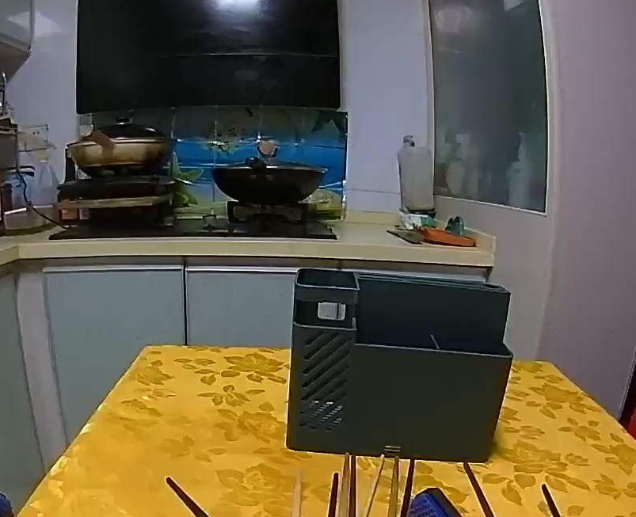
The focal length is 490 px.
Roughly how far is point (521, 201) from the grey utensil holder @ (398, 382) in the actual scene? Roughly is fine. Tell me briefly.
It's about 798 millimetres.
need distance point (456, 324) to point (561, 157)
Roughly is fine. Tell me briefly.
The distance is about 624 millimetres.
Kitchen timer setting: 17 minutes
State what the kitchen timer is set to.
The kitchen timer is set to 17 minutes.
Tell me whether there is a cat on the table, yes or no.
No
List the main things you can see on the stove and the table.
Two lidded pans, a dark utensil holder, chopsticks
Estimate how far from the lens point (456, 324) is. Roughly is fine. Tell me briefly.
Roughly 464 millimetres.
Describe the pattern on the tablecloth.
The tablecloth has a pattern of flowers and leaves.
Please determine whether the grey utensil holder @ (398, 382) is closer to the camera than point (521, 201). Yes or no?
yes
